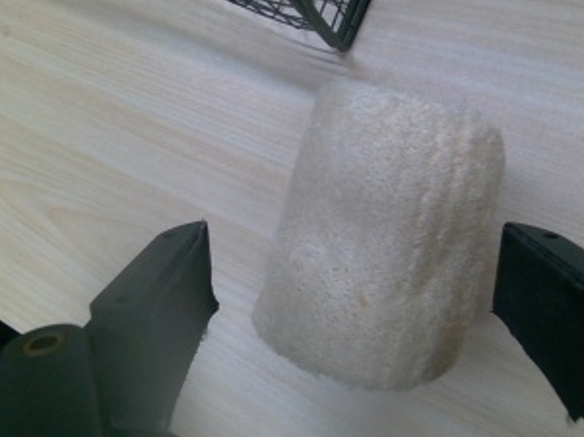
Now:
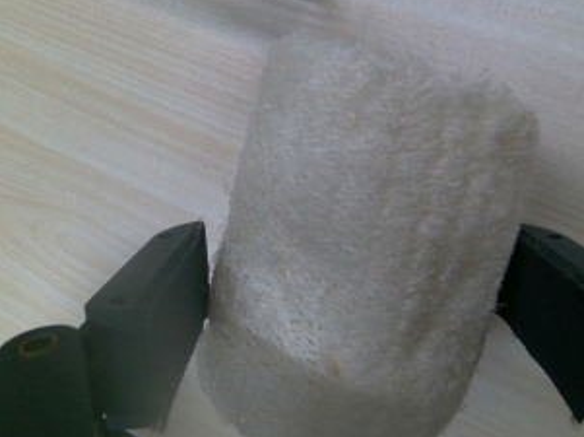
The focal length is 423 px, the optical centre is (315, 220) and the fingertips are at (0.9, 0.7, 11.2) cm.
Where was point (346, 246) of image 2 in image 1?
[373, 211]
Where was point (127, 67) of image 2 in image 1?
[197, 112]
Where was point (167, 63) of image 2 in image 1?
[230, 109]
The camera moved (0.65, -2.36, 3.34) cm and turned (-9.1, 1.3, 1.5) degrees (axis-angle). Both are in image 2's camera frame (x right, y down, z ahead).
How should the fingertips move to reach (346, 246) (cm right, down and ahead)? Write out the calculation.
Same point in image 1: (373, 211)
Lens distortion: small
With the camera's turn undone = (373, 211) rotated by (9.1, -1.3, -1.5) degrees = (363, 142)
Parallax in y = 142 - 246 = -104 px
Pixels from centre = 142 - 220 = -78 px
Depth = (focal length * move down - pixels from centre * move ahead) / parallax = (423 * (-2.36) - (-78) * 3.34) / (-104) = (-998.28 - (-260.52)) / (-104) = -737.76 / (-104) = 7.1 cm
Right of the camera = (x - centre x) * depth / focal length = (346 - 315) * 7.1 / 423 = 0.5 cm
Down from the camera = (y - centre y) * depth / focal length = (246 - 220) * 7.1 / 423 = 0.4 cm
From the fingertips = (right, down, depth) - fingertips = (0.5, 0.4, 7.1) - (0.9, 0.7, 11.2) = (-0.4, -0.3, -4.1) cm
Is that point where the fingertips would close? maybe
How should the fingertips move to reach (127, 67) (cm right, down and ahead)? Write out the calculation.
Same point in image 1: (197, 112)
Lens distortion: small
With the camera's turn undone = (197, 112) rotated by (9.1, -1.3, -1.5) degrees = (176, 39)
Parallax in x = 176 - 127 = 49 px
Pixels from centre = 176 - 315 = -139 px
Depth = (focal length * move right - pixels from centre * move ahead) / parallax = (423 * 0.65 - (-139) * 3.34) / 49 = (274.95 - (-464.26)) / 49 = 739.21 / 49 = 15.1 cm
Right of the camera = (x - centre x) * depth / focal length = (127 - 315) * 15.1 / 423 = -6.7 cm
Down from the camera = (y - centre y) * depth / focal length = (67 - 220) * 15.1 / 423 = -5.5 cm
From the fingertips = (right, down, depth) - fingertips = (-6.7, -5.5, 15.1) - (0.9, 0.7, 11.2) = (-7.6, -6.2, 3.9) cm
Is that point where the fingertips would close? no
